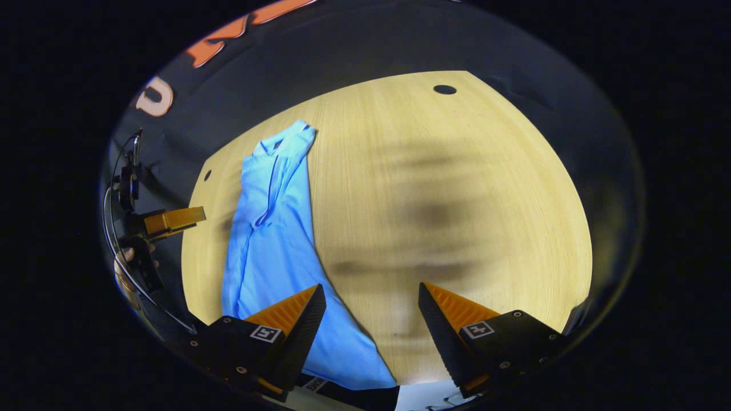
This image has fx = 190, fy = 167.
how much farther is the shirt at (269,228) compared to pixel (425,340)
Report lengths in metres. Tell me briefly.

About 0.128 m.

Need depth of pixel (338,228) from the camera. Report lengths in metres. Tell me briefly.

0.247 m from the camera.

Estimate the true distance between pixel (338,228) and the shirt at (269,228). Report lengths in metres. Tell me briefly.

I'd say 0.136 m.

